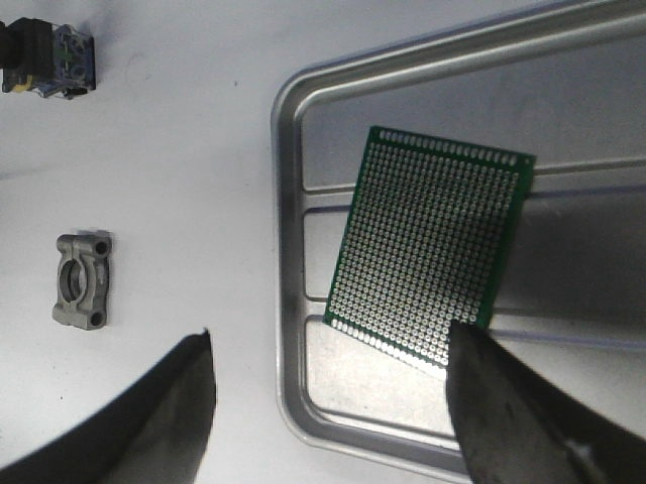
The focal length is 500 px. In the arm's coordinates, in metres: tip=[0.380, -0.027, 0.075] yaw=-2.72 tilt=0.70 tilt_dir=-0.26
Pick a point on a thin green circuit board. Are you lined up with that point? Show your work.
Thin green circuit board: pixel (434, 216)
Spot straight below the gripper: (439, 330)
Gap right in the picture ≈ 0.001 m
Gap up in the picture ≈ 0.040 m
Picture right, in the arm's axes = (cos(yaw), sin(yaw)) = (cos(-2.72), sin(-2.72)) = (-0.912, -0.409)
Picture up, in the arm's axes = (-sin(yaw), cos(yaw)) = (0.409, -0.912)
Move = gap right × picture right + gap up × picture up = 0.001 × (-0.912, -0.409) + 0.040 × (0.409, -0.912) = (0.015, -0.037) m
Target = tip + move = (0.380, -0.027) + (0.015, -0.037) = (0.395, -0.064) m
Distance to move = √(0.015² + (-0.037)²) = 0.040 m
Lined up (within 0.02 m)? 0.040 ≥ 0.02, so no
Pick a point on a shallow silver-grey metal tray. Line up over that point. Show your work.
Shallow silver-grey metal tray: pixel (548, 85)
Spot straight below the gripper: (439, 330)
Gap right in the picture ≈ 0.039 m
Gap up in the picture ≈ 0.078 m
Picture right, in the arm's axes = (cos(yaw), sin(yaw)) = (cos(-2.72), sin(-2.72)) = (-0.912, -0.409)
Picture up, in the arm's axes = (-sin(yaw), cos(yaw)) = (0.409, -0.912)
Move = gap right × picture right + gap up × picture up = 0.039 × (-0.912, -0.409) + 0.078 × (0.409, -0.912) = (-0.004, -0.087) m
Target = tip + move = (0.380, -0.027) + (-0.004, -0.087) = (0.376, -0.114) m
Distance to move = √((-0.004)² + (-0.087)²) = 0.087 m
Lined up already (within 0.02 m)? 0.087 ≥ 0.02, so no
